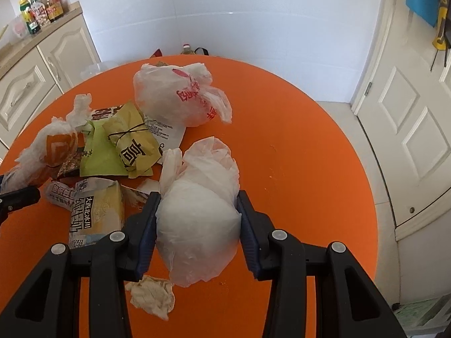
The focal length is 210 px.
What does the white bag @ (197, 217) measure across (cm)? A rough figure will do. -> Maybe 4 centimetres.
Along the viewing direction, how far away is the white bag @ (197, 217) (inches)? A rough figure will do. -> Roughly 4 inches.
